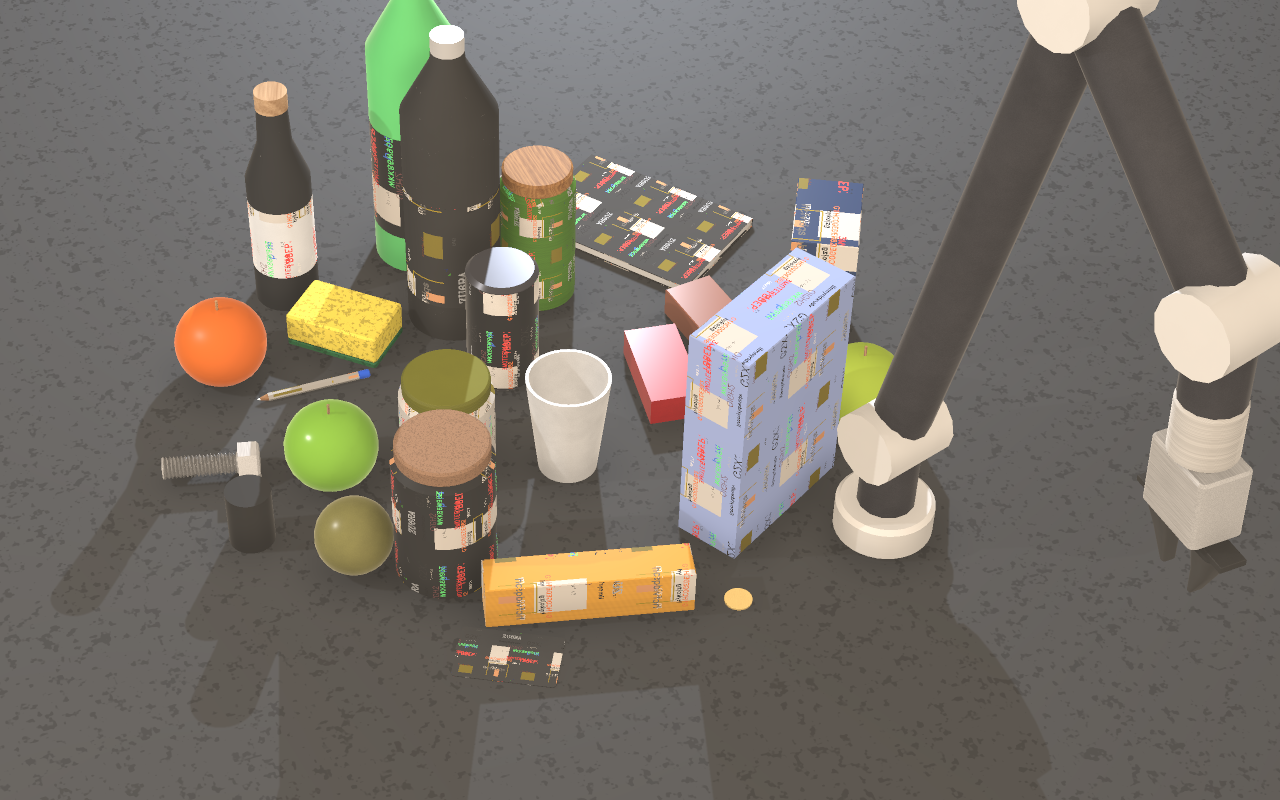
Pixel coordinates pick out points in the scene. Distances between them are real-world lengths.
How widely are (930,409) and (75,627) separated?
72.0cm

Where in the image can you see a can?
(503, 313)

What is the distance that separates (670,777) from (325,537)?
0.353 meters

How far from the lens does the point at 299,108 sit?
2482 millimetres

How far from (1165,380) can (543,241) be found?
59.3 centimetres

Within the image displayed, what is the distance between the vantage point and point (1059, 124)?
5.414 ft

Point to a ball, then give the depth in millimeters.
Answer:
(354,535), 1943 millimeters

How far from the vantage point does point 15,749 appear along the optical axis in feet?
6.039

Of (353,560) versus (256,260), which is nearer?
(353,560)

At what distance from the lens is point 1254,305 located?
1.568 metres

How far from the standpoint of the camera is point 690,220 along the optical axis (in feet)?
7.690

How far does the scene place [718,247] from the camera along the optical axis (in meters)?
2.314

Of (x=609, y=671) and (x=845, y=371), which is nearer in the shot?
(x=609, y=671)

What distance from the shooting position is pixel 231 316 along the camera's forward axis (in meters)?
2.116

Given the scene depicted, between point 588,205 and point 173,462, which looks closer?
point 173,462

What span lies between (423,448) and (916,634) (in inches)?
17.16

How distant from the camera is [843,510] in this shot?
2015 millimetres

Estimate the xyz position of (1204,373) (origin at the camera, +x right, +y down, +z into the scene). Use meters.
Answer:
(0.379, -0.018, 1.586)

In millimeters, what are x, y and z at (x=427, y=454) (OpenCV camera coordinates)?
(-170, 44, 1889)
